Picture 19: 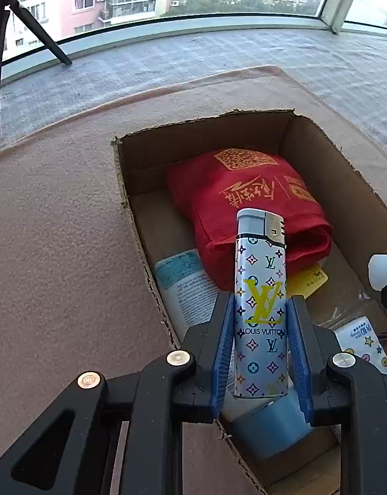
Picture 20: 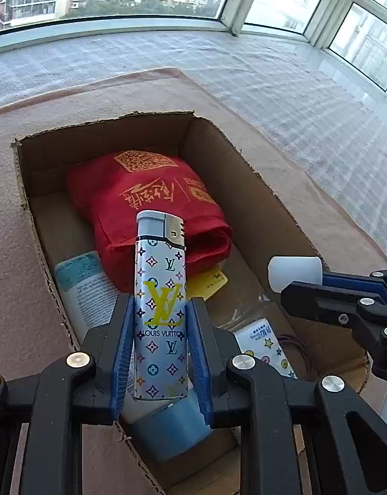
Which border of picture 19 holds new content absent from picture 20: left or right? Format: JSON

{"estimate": "left"}

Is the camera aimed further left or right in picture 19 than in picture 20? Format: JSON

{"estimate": "left"}

